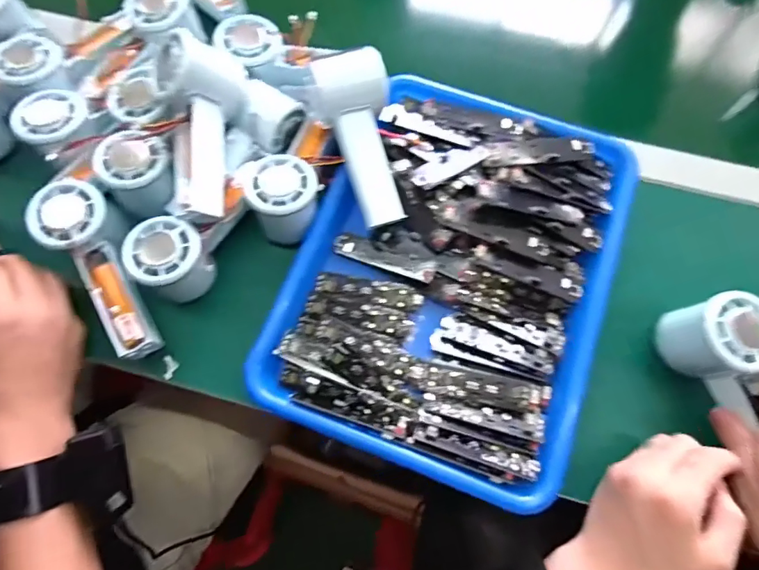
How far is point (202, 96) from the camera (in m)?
0.356
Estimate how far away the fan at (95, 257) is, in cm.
38.3
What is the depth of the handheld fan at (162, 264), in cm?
39.0
